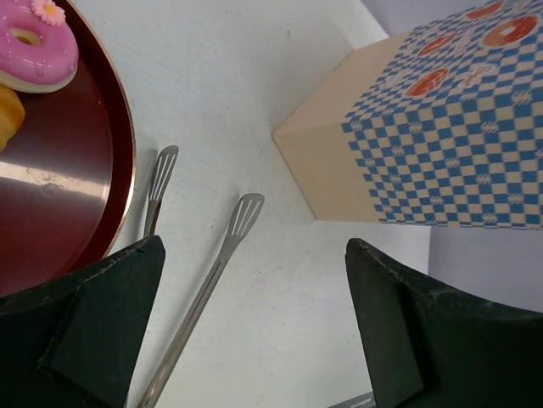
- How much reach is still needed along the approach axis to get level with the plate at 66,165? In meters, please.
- roughly 0.112 m
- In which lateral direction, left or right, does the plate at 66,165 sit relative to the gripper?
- left
